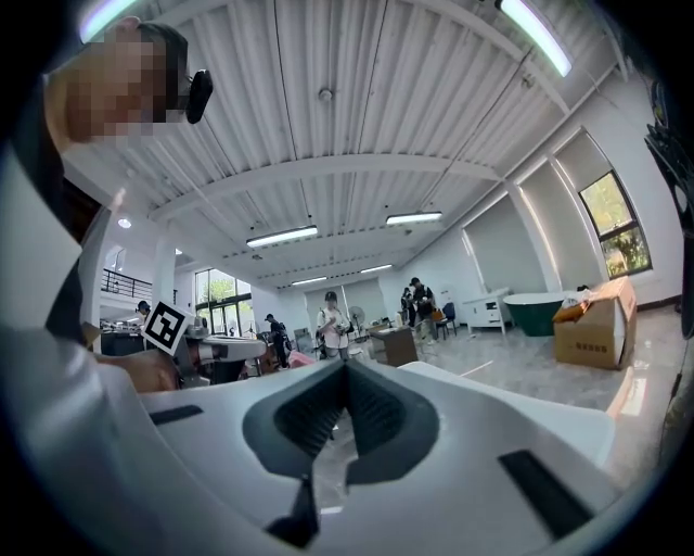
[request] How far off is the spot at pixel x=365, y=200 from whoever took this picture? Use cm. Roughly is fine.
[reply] 264 centimetres
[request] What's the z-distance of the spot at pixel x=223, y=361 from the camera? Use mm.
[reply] 195 millimetres
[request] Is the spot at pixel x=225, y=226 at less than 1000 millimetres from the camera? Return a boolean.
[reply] false
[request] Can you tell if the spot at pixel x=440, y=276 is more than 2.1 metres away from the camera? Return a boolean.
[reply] true
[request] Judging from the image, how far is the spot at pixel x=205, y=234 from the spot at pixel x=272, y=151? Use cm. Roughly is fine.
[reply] 202 centimetres
